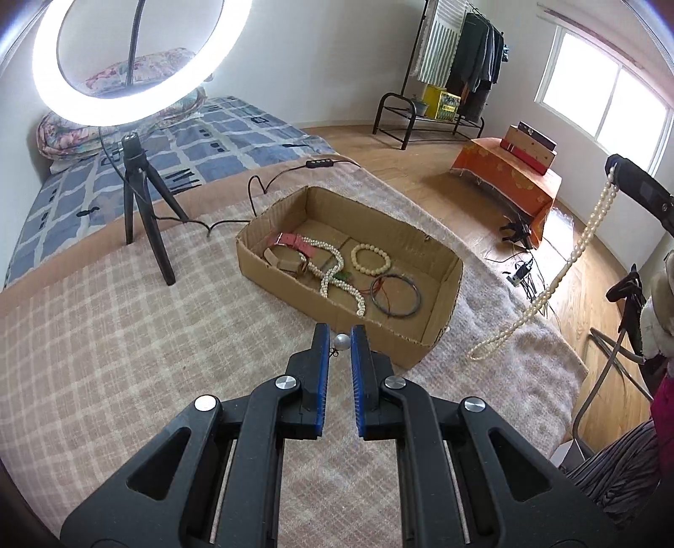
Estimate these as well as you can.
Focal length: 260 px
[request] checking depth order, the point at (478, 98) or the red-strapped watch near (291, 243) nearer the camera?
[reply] red-strapped watch near (291, 243)
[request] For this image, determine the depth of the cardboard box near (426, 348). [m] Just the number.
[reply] 0.229
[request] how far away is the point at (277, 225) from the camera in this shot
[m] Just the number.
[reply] 0.362
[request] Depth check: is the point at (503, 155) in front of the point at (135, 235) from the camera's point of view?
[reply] no
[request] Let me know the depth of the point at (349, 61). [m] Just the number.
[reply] 1.461
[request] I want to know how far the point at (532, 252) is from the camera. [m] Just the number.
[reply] 1.139
